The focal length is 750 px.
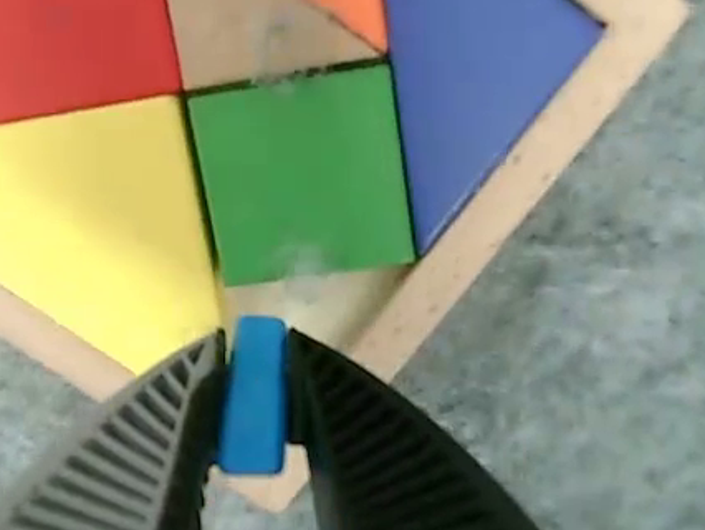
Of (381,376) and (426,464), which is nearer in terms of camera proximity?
(426,464)

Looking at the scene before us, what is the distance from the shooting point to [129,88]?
0.128 m

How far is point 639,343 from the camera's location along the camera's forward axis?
0.152 meters

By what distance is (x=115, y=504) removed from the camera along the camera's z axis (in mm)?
86

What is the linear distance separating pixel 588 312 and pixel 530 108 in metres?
0.044

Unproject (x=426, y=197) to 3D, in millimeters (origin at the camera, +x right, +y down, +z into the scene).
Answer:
(13, -12, 134)

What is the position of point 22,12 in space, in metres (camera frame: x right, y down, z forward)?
(-0.057, -0.043, 0.125)

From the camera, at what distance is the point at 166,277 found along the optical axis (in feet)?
0.454

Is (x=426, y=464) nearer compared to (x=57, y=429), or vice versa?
(x=426, y=464)

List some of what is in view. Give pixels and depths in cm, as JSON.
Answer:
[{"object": "green square", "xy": [306, 171], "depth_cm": 13.3}, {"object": "square wooden tray", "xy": [561, 130], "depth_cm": 13.1}, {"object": "yellow triangle", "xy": [58, 221], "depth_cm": 13.6}, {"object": "blue triangle", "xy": [470, 65], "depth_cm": 12.7}]

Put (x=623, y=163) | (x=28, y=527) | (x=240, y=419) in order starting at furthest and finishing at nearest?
(x=623, y=163) > (x=240, y=419) > (x=28, y=527)

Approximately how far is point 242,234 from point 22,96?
4.6cm

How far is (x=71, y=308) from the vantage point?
14.0cm

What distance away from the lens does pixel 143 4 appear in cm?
12.3

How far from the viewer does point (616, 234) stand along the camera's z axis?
145 millimetres

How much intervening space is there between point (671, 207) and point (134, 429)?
10.4cm

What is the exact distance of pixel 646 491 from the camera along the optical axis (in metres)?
0.161

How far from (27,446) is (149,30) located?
0.309ft
